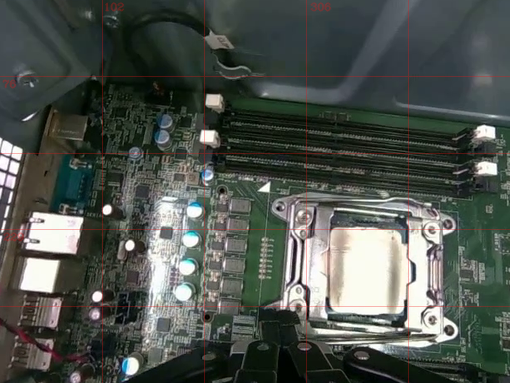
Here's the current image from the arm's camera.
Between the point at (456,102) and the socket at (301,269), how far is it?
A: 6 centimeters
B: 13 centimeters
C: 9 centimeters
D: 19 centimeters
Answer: B
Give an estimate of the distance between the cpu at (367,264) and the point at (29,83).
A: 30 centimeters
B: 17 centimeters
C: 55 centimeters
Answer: B
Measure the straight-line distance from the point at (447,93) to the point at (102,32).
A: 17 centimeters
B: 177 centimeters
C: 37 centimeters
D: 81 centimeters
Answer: A
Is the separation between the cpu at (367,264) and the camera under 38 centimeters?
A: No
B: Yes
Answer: B
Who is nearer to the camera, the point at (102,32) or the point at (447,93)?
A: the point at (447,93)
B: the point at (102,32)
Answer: B
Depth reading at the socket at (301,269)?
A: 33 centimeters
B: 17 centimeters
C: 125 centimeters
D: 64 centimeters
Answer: B
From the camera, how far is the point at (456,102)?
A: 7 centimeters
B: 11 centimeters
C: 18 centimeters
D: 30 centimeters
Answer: C
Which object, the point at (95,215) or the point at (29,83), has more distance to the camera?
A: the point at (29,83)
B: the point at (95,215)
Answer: B
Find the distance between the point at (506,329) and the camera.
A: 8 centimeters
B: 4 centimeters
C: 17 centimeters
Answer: C
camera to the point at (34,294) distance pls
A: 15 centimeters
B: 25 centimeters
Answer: A
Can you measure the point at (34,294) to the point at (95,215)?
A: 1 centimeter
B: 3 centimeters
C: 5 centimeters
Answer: C
